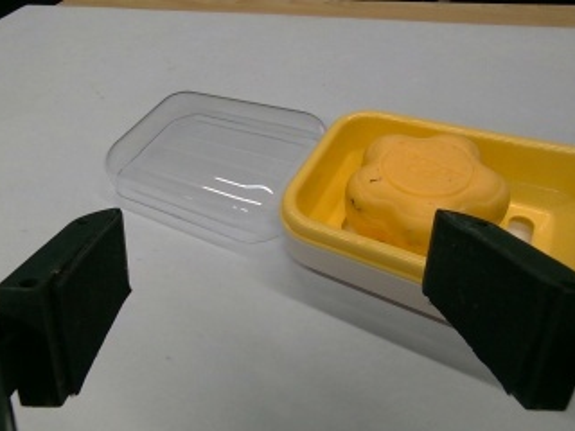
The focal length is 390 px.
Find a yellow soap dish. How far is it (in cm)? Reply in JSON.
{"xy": [311, 191], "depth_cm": 19.2}
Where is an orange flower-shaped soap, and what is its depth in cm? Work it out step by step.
Position in the image: (423, 185)
Edge pixels: (358, 168), (502, 217)
Size in pixels = √((502 - 358)² + (217 - 168)²) = 152 px
True size ≈ 6.0 cm
Distance = focal length × true size / size in pixels = 390 × 6.0 / 152 = 15.4 cm
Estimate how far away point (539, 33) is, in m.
0.30
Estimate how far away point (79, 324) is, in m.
0.07
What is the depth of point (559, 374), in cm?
6.6
